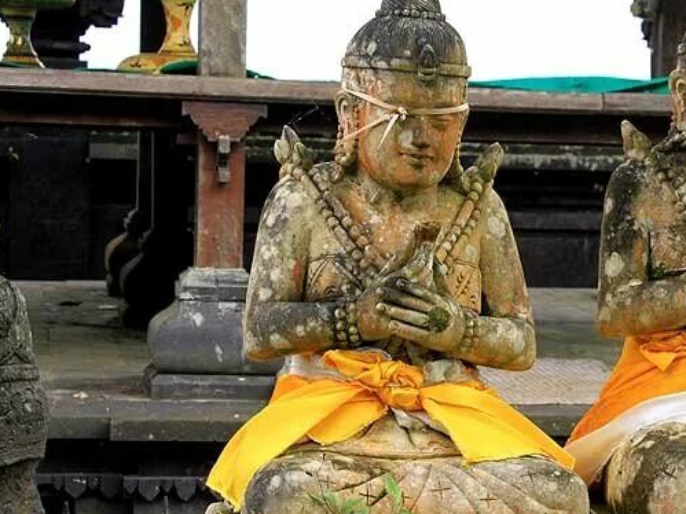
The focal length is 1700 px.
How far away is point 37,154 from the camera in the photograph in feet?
43.5

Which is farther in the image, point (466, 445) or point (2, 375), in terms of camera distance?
point (2, 375)

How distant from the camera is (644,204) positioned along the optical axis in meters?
4.85

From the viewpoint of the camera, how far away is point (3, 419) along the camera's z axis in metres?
5.76

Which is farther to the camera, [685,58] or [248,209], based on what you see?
[248,209]

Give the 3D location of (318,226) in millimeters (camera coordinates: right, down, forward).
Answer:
(-67, -84, 4651)

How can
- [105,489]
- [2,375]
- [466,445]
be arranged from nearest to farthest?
[466,445] < [2,375] < [105,489]

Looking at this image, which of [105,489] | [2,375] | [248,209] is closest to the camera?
[2,375]

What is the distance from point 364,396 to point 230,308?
3688 millimetres

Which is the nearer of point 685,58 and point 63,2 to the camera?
point 685,58

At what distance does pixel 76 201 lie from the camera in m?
13.5

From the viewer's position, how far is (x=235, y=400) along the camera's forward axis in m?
7.95

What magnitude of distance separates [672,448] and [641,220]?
0.72 m

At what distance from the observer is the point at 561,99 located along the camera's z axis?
840 cm

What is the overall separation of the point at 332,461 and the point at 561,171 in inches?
346

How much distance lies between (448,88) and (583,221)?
8.86m

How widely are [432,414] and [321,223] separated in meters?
0.62

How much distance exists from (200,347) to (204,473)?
2.06ft

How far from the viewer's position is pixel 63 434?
7.67 m

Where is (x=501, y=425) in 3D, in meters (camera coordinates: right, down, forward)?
(0.42, 0.45, 4.50)

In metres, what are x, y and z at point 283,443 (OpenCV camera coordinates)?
(-0.15, 0.48, 4.38)

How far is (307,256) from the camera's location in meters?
4.64

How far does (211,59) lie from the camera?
323 inches
